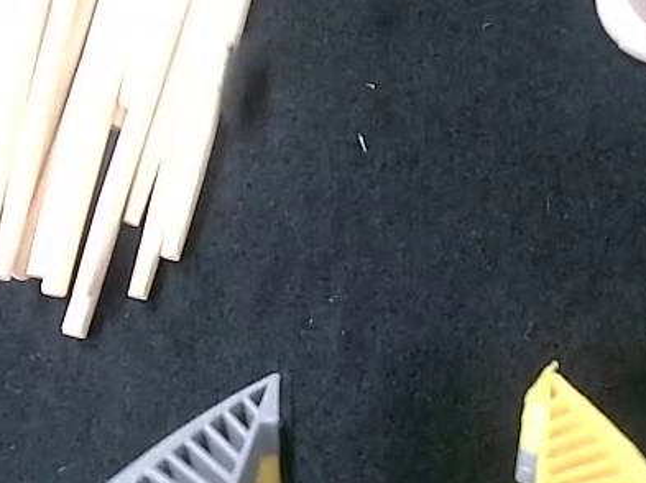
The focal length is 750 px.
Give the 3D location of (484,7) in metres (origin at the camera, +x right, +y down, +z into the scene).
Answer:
(0.038, -0.055, 0.180)

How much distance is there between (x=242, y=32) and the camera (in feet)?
0.626

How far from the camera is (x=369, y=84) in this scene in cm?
17.9

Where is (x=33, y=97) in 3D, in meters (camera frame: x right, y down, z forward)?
(-0.073, -0.036, 0.191)

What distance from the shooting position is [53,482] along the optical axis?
6.44 inches

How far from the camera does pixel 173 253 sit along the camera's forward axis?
6.77 inches

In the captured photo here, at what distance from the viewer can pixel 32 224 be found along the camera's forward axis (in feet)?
0.589

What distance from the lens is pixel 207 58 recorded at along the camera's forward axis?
0.615 feet

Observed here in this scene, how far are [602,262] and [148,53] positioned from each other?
119 mm

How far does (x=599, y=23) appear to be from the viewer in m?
0.173

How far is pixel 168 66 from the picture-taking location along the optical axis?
7.40 inches

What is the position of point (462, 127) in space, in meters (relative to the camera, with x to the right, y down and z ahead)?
(0.032, -0.026, 0.171)

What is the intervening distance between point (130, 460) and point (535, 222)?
102 mm

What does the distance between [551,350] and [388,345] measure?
33 millimetres

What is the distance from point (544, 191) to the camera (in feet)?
0.533

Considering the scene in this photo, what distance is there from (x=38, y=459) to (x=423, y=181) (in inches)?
4.19

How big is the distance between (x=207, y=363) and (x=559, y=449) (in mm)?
82

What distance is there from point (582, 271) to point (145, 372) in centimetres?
9.8
